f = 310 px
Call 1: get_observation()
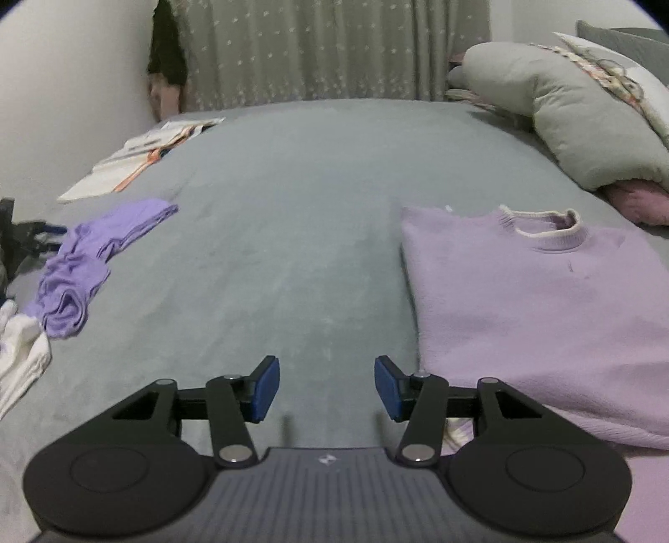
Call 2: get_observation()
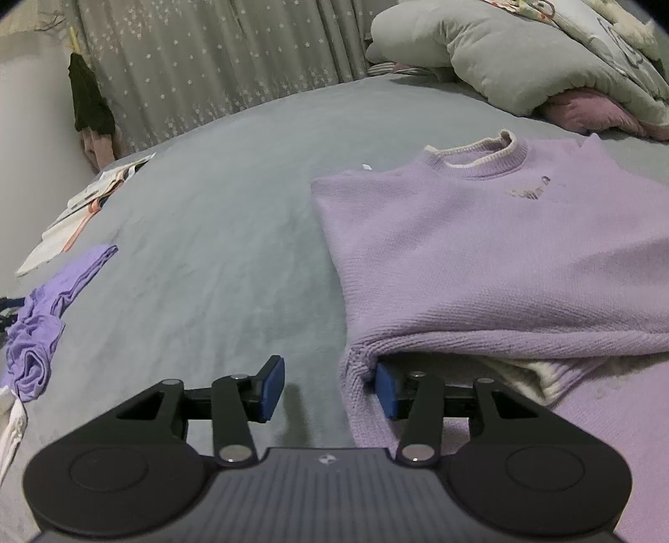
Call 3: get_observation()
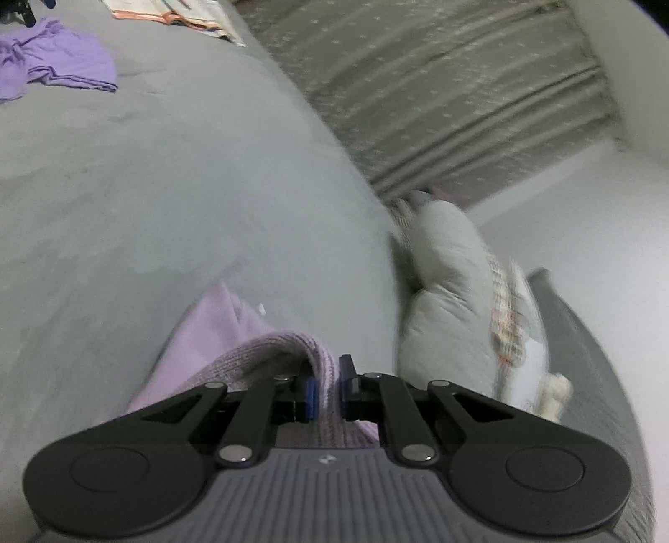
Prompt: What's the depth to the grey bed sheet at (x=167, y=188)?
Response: The camera is 13.8 inches from the grey bed sheet at (x=167, y=188).

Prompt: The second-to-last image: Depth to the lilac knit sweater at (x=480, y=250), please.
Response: Maybe 6.9 inches.

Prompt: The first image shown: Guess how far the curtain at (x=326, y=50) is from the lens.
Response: That's 67.9 inches.

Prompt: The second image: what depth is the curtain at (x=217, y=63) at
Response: Close to 65.8 inches.

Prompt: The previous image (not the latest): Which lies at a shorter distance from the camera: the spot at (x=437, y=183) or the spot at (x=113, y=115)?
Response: Going with the spot at (x=437, y=183).

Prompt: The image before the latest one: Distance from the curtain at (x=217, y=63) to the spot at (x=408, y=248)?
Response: Estimated: 91.4 inches.

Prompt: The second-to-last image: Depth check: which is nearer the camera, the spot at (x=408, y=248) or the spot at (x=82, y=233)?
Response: the spot at (x=408, y=248)

